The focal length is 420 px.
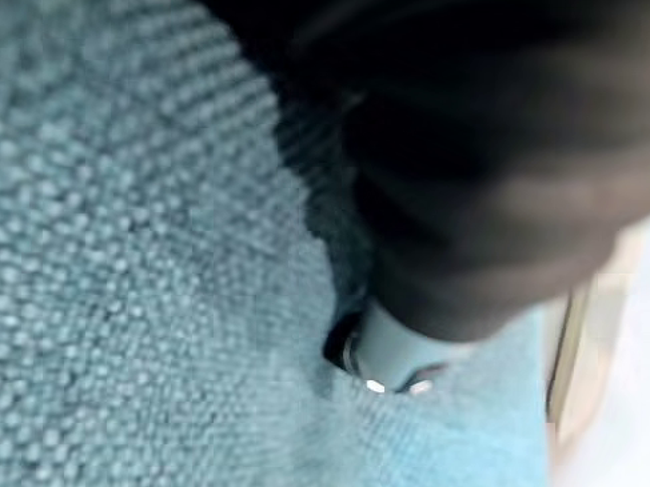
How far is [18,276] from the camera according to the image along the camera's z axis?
5.9 centimetres

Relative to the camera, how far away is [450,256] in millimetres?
66

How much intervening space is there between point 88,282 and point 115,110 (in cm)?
2.6

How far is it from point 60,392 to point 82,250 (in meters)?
0.023

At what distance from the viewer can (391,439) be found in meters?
0.106

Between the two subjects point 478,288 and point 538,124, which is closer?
point 538,124

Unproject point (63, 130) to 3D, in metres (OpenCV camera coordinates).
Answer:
(-0.036, -0.016, 0.059)

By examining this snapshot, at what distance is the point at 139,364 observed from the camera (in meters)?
0.068

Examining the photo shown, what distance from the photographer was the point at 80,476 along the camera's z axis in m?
0.062

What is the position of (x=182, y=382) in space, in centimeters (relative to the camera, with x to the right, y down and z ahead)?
(-2.6, 2.5, 7.2)

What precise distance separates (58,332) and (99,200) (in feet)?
0.072

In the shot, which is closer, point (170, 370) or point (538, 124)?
point (538, 124)

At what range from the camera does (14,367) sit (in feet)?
0.195

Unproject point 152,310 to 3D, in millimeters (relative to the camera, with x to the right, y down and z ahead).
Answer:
(-29, 11, 69)

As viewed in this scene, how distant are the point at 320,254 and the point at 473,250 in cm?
3.0

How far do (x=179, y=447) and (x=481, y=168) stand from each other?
2.64 inches

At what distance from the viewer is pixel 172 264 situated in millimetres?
70

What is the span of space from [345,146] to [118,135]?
0.035m

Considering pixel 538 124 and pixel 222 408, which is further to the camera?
pixel 222 408

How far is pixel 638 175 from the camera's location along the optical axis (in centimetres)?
5.5

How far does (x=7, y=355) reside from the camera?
5.9cm
